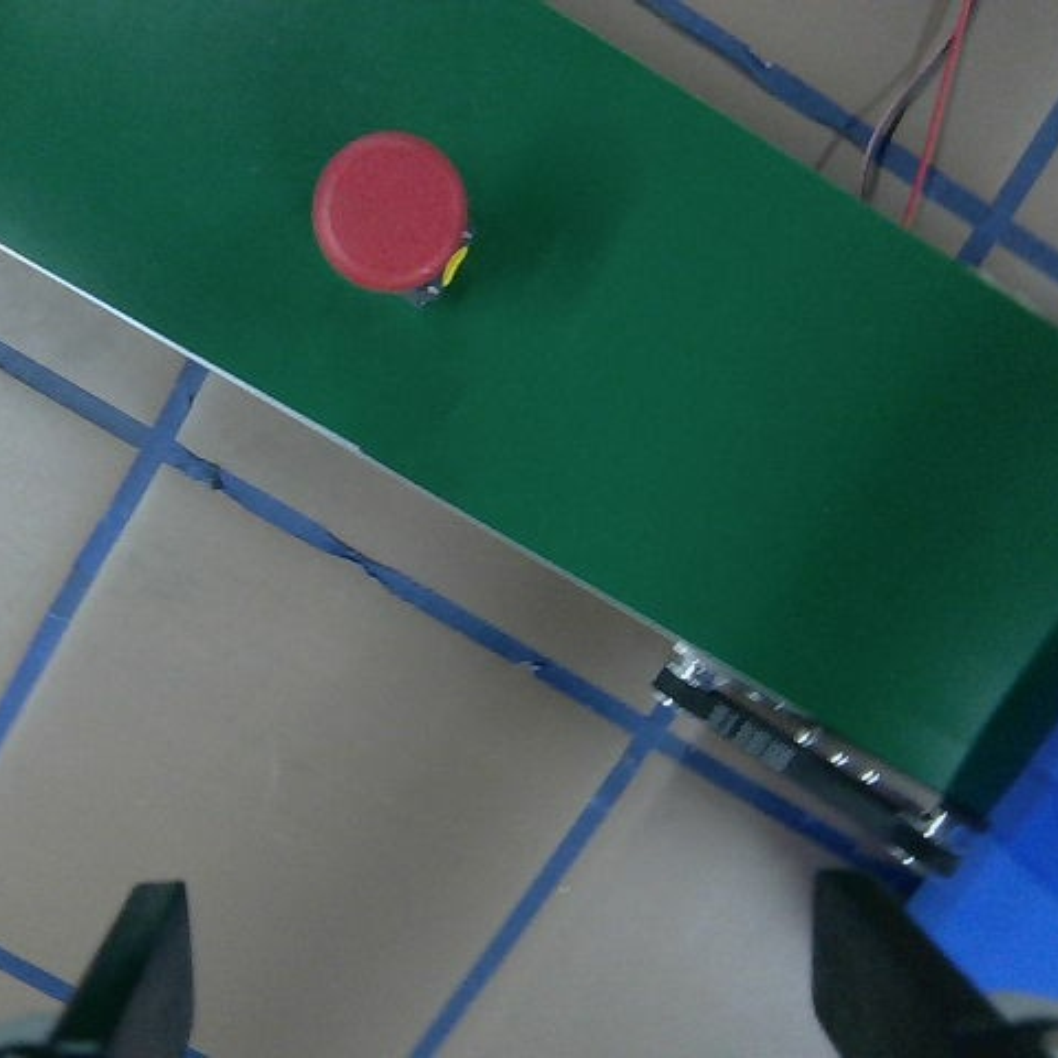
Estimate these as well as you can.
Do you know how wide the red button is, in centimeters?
3.9
